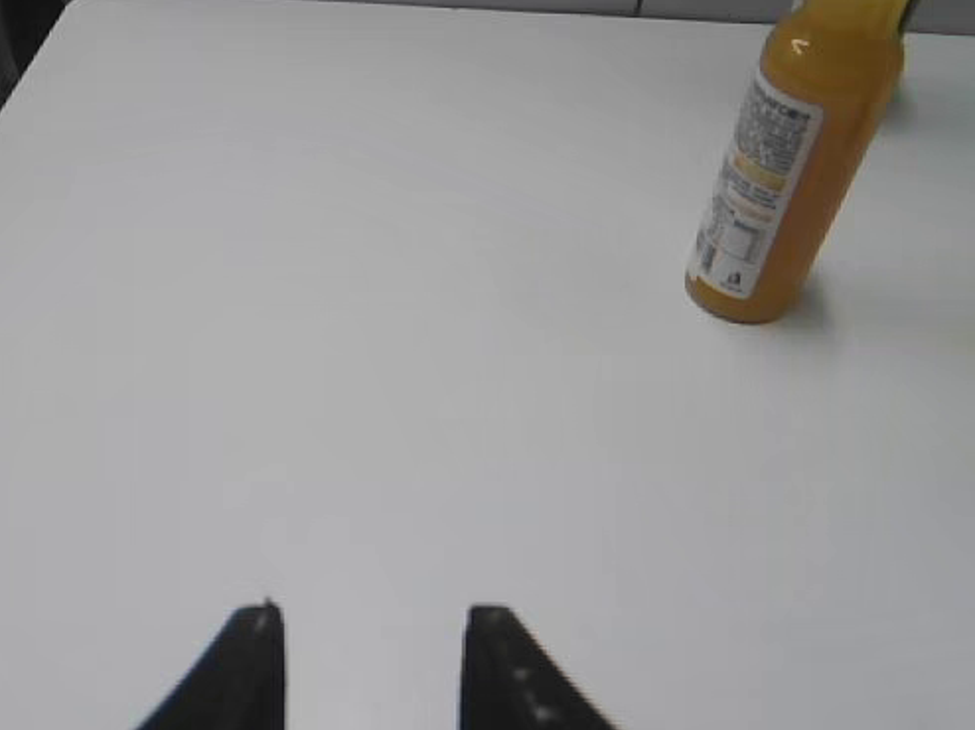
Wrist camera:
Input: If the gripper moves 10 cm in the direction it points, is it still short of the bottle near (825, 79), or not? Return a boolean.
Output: true
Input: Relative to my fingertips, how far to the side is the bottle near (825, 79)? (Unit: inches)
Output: right: 7 in
